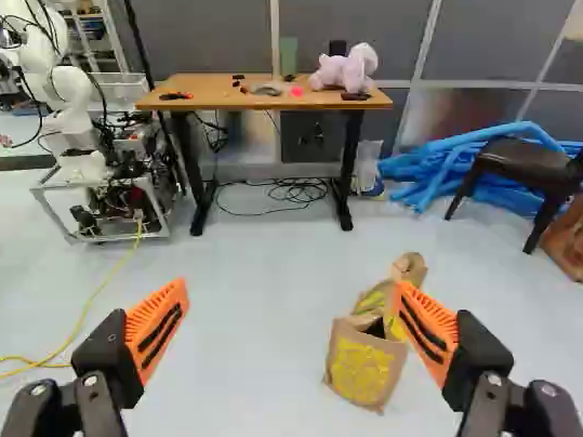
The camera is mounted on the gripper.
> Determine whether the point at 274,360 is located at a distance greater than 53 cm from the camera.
yes
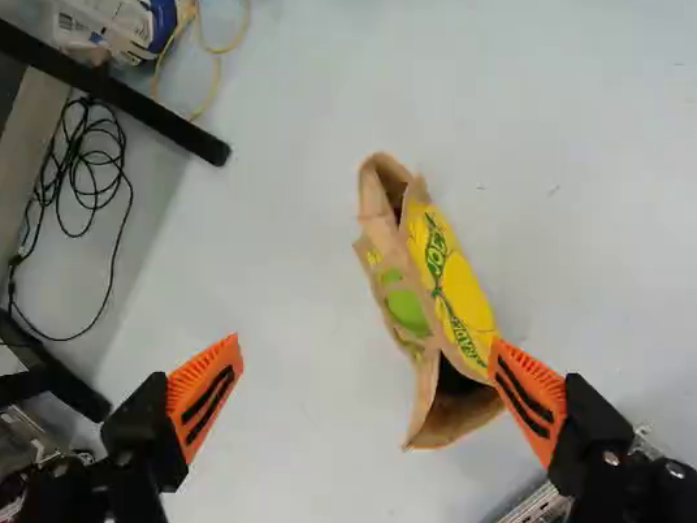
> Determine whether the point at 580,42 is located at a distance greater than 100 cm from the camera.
no
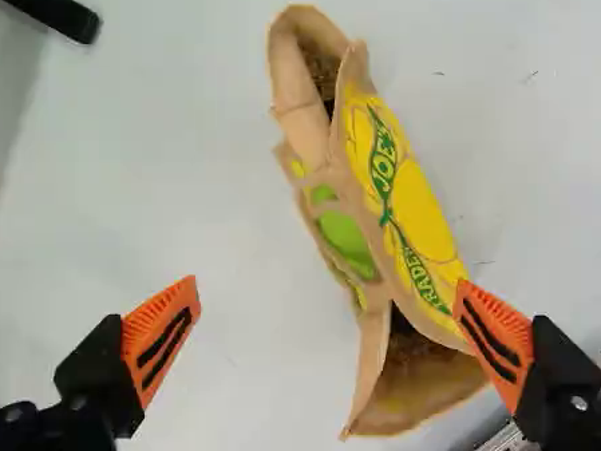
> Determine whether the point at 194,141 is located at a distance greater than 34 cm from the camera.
yes
